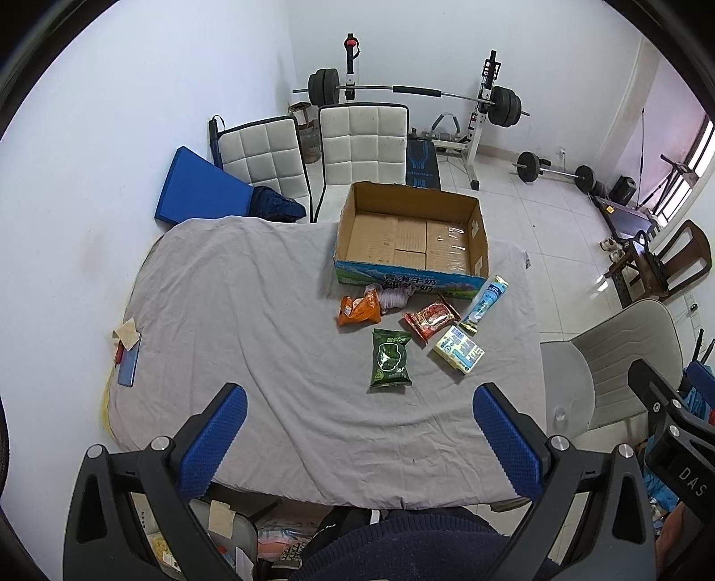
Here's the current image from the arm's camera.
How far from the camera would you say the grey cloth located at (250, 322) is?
54.2 cm

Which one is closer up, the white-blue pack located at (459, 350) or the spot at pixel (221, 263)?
the white-blue pack located at (459, 350)

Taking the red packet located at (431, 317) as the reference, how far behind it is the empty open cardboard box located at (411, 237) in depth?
10.6 cm

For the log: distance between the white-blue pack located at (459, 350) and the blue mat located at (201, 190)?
88.5 cm

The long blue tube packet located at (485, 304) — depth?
57.8 cm

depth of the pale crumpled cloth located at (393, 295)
56.7 cm

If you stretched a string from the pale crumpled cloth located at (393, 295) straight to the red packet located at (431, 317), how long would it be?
9.2 cm

